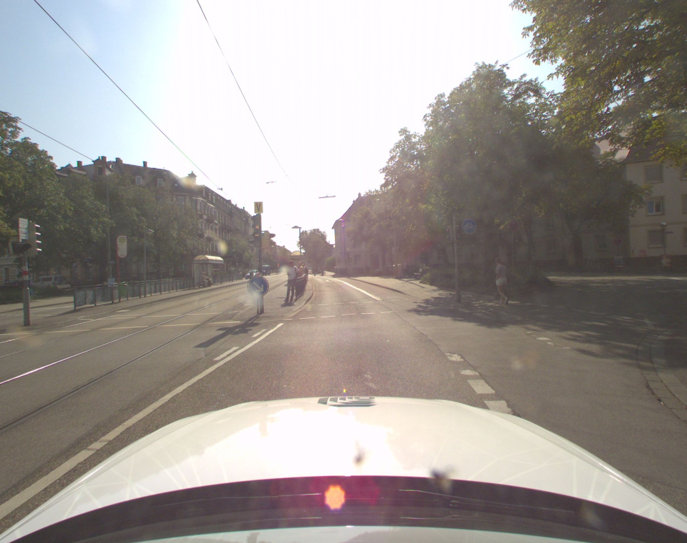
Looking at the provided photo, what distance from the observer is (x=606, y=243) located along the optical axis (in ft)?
120

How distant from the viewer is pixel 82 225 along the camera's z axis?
27.5 meters

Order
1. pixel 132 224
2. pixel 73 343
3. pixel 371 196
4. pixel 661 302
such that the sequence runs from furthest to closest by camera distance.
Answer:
pixel 371 196, pixel 132 224, pixel 661 302, pixel 73 343

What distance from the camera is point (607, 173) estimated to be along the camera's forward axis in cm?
3025

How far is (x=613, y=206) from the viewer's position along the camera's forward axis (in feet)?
107

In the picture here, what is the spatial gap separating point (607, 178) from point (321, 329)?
31883 mm

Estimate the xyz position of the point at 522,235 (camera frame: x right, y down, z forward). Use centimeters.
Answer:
(2424, -477, 4741)

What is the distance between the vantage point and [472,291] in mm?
16762

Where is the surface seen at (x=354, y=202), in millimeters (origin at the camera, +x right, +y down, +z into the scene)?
(2224, -13880, 70528)

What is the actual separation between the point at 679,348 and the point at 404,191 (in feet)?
55.4

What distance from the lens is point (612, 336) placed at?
674 centimetres

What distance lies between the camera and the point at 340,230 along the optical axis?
221 feet

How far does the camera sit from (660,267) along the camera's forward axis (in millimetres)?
30274

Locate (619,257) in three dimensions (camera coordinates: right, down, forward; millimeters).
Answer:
(23102, -1157, 29272)

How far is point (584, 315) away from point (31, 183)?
34795 mm

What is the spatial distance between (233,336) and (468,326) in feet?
17.8

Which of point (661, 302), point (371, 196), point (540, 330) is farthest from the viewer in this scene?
point (371, 196)

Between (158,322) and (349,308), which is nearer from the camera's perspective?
(158,322)

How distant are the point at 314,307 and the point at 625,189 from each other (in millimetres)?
30166

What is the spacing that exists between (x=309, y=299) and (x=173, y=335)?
8.98 meters

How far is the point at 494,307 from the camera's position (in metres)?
11.8

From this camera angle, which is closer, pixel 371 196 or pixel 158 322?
pixel 158 322

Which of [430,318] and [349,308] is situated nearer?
[430,318]
